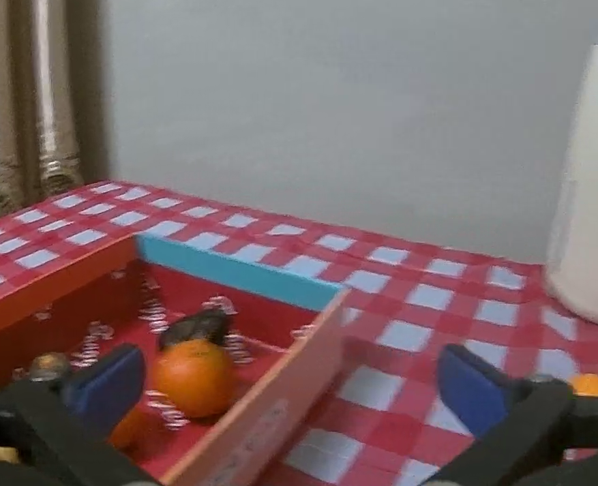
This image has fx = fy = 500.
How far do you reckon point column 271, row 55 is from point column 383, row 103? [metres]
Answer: approx 0.147 m
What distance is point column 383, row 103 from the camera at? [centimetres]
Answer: Close to 51.6 cm.
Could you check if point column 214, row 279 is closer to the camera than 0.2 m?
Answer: nope
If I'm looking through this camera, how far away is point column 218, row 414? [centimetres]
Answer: Roughly 26.9 cm.
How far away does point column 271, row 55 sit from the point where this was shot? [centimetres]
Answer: About 56.1 cm from the camera.
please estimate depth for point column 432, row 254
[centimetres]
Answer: I'd say 47.2 cm.
